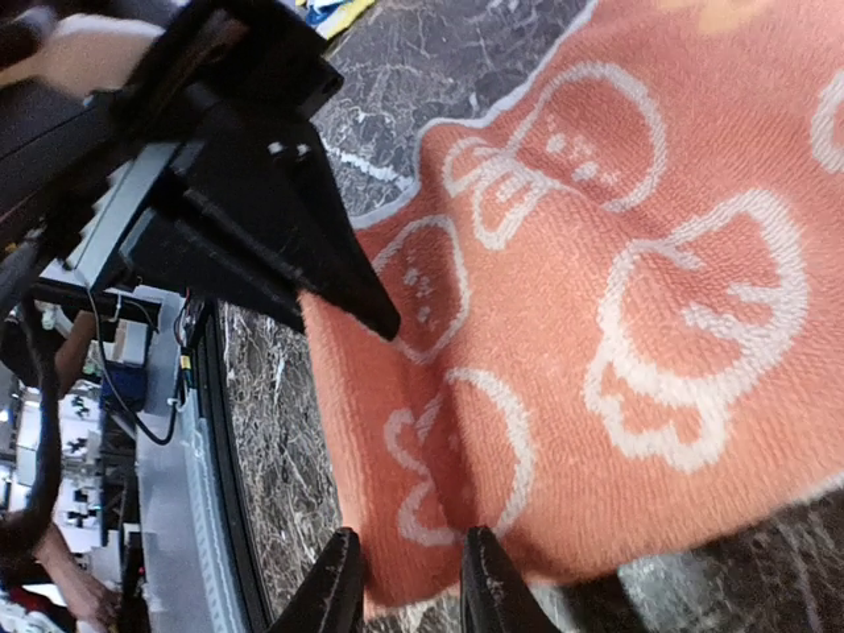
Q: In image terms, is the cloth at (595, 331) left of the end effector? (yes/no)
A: No
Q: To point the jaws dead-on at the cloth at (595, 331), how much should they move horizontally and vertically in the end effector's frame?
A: 3.5 cm to the right, 4.9 cm up
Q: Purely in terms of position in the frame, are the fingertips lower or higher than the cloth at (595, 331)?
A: Lower
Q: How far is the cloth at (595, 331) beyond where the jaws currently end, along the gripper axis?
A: 1.1 cm
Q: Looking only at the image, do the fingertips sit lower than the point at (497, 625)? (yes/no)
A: No
